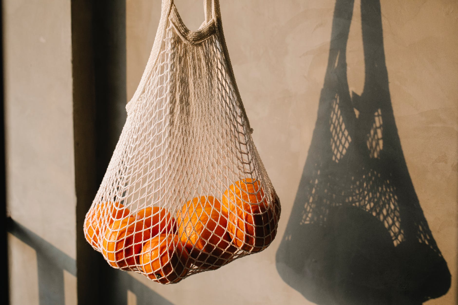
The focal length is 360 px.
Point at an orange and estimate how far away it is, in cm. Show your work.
Position in the image: (205, 232)
Opposite edges: (195, 198), (216, 268)
Size in the image = sqrt((216 - 195)^2 + (268 - 198)^2) = 73 px
Real size: about 10.0 cm
Depth = focal length * real size / size in the image = 360 * 10.0 / 73 = 49.3 cm
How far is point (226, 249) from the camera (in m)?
0.486
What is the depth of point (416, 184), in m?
0.669
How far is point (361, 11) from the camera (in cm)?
67.7
